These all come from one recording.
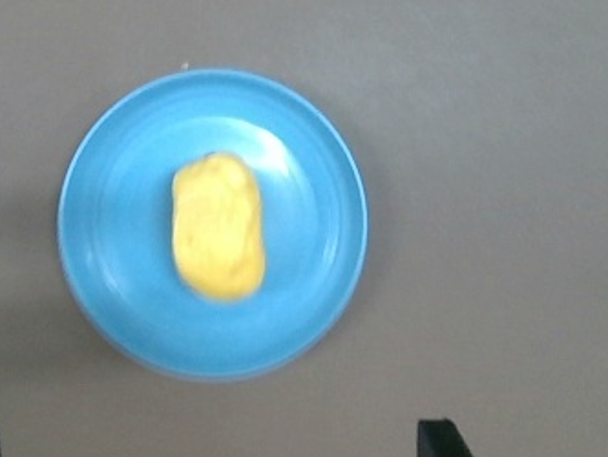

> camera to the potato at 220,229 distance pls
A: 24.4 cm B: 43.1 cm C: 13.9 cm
B
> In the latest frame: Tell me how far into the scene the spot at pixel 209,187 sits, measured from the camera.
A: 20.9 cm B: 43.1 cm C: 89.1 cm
B
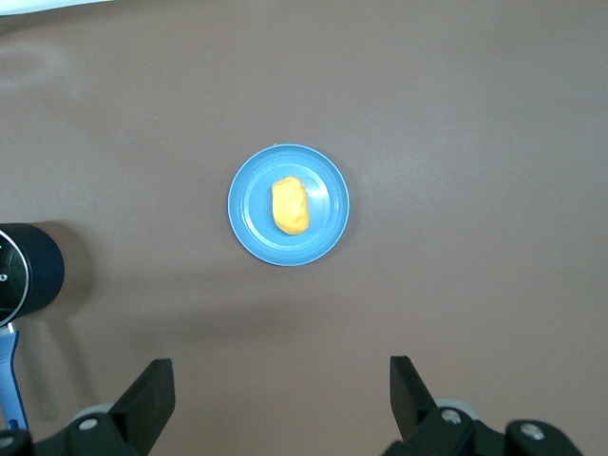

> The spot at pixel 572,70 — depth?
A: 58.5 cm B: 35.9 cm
A
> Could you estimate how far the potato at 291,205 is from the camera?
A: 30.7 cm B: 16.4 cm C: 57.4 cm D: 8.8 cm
C
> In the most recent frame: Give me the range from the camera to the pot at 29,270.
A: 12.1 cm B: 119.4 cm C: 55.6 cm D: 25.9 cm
C
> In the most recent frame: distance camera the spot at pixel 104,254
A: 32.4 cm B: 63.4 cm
B
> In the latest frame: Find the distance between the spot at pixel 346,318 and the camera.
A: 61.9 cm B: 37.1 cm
A
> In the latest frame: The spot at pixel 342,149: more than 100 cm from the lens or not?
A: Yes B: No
B
